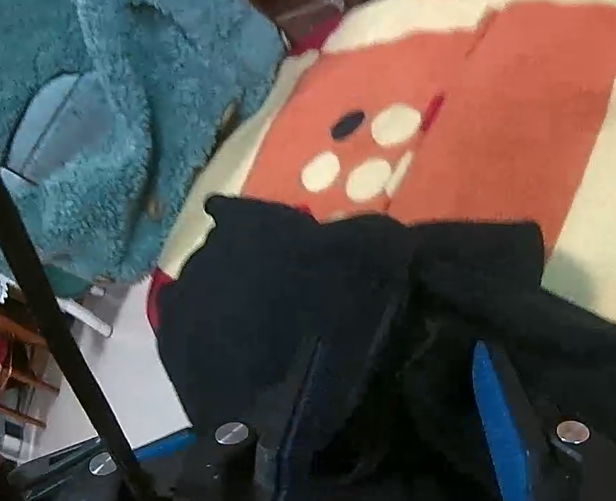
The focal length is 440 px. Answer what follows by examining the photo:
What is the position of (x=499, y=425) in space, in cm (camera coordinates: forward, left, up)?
(8.2, -3.9, -3.8)

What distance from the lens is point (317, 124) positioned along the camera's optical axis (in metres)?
0.341

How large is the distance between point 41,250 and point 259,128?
25.5cm

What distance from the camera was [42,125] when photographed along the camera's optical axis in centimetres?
42.0

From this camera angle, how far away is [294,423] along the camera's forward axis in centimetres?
8.4

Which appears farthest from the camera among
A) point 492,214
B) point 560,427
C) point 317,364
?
point 492,214

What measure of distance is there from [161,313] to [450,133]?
25.0 cm

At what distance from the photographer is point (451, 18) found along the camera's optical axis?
278 mm

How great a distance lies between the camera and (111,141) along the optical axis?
0.399 meters

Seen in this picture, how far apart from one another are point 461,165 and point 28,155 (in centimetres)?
45.4

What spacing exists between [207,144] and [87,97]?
0.178 m

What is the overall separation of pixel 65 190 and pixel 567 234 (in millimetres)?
411

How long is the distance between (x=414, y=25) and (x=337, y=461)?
12.18 inches

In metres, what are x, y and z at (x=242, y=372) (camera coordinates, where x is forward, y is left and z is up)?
(0.216, 0.035, -0.062)

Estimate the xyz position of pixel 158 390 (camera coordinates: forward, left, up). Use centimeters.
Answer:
(135.5, 51.2, -46.0)

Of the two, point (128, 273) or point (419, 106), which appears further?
point (128, 273)

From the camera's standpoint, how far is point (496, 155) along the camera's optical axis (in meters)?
0.185

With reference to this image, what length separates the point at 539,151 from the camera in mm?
170

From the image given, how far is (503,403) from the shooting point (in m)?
0.083

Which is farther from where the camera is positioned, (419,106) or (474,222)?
(419,106)

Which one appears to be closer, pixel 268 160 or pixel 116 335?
pixel 268 160

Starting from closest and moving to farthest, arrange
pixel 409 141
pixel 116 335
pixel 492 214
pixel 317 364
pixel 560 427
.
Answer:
pixel 560 427, pixel 317 364, pixel 492 214, pixel 409 141, pixel 116 335

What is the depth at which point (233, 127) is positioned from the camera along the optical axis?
16.90 inches
